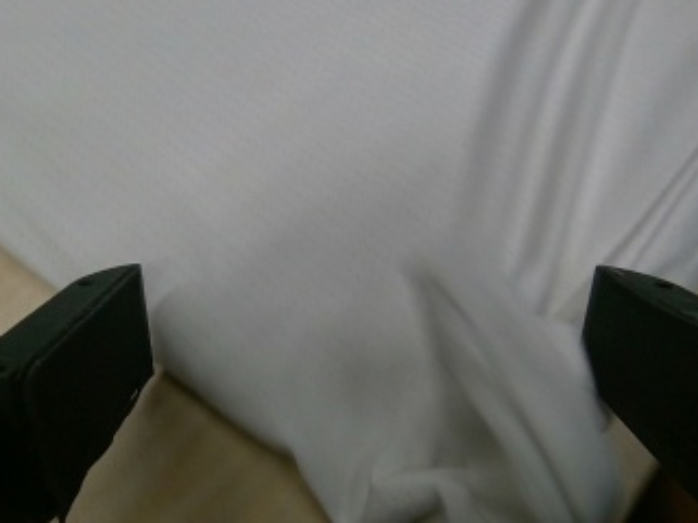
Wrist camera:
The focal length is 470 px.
Of the surface at (638, 27) and the surface at (86, 203), which is a longer way from the camera? Reply in plain English. Out of the surface at (638, 27) and the surface at (86, 203), the one further from the camera is the surface at (638, 27).
Checking: how far is the surface at (422, 386) from my camera right now? Reply in plain English. The estimated depth of the surface at (422, 386) from the camera is 11.6 cm.
Find the distance between the surface at (662, 151) and the camera. Reply in plain English. The depth of the surface at (662, 151) is 15.3 cm.
Compute the depth of the surface at (688, 92) in camera coordinates. Reply in plain English. The distance between the lens and the surface at (688, 92) is 15.9 cm.
What's the camera's distance to the surface at (570, 33)? Reply in plain English. The image puts the surface at (570, 33) at a depth of 16.4 cm.
Estimate the distance that separates the surface at (688, 92) and the surface at (245, 44). Reply in plain English. The direct distance between the surface at (688, 92) and the surface at (245, 44) works out to 14.6 cm.
What's the depth of the surface at (245, 44) in this frame? Reply in plain English. Relative to the camera, the surface at (245, 44) sits at a depth of 15.6 cm.
